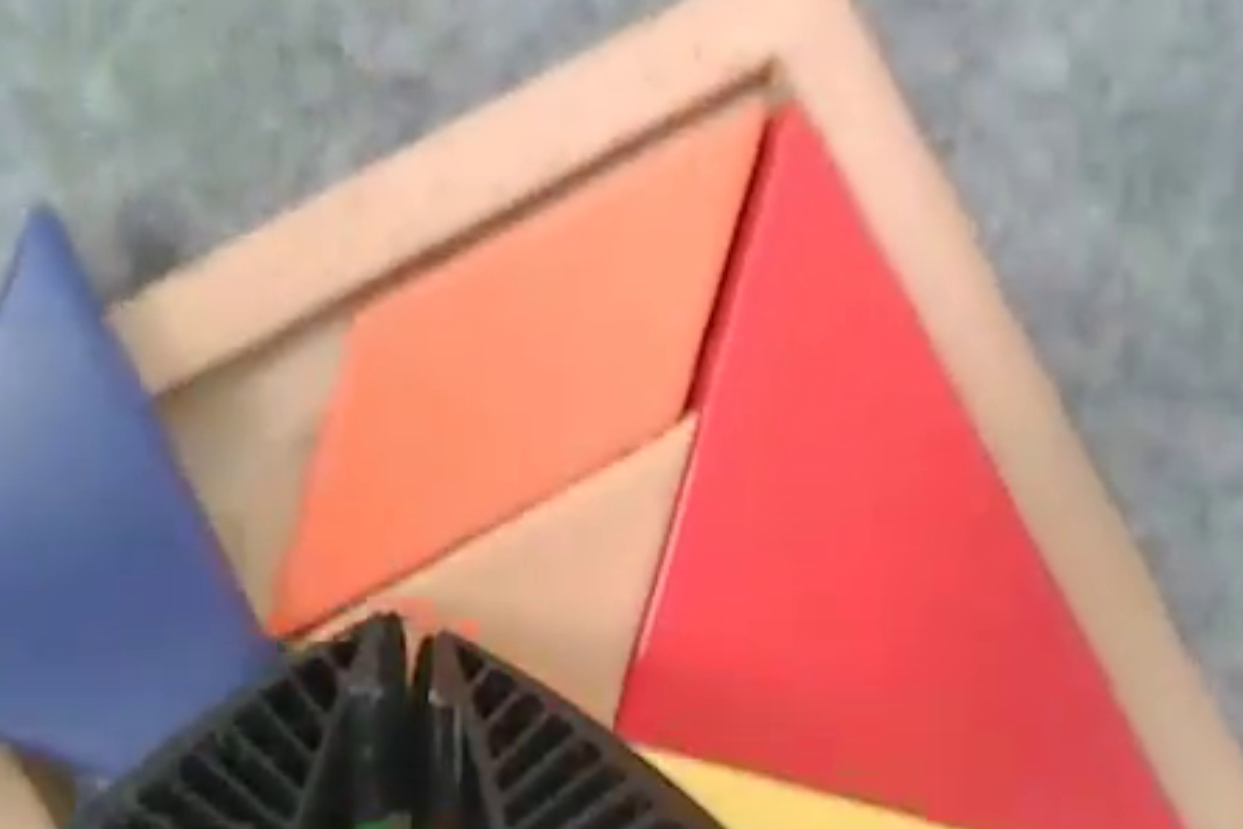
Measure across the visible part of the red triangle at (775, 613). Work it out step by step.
Actual span: about 4.6 cm
Edge pixels: (624, 693), (1006, 493)
Span in pixels = sqrt((1006 - 624)^2 + (693 - 493)^2) = 431 px
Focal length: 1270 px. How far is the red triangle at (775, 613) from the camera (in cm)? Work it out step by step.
Distance from the camera = focal length * actual span / span in pixels = 1270 * 4.6 / 431 = 13.6 cm
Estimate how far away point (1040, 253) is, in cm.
14.6
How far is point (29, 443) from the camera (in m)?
0.121
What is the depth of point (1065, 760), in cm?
13.7
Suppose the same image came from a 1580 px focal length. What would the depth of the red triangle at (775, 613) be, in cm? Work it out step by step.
Distance from the camera = focal length * actual span / span in pixels = 1580 * 4.6 / 431 = 16.9 cm
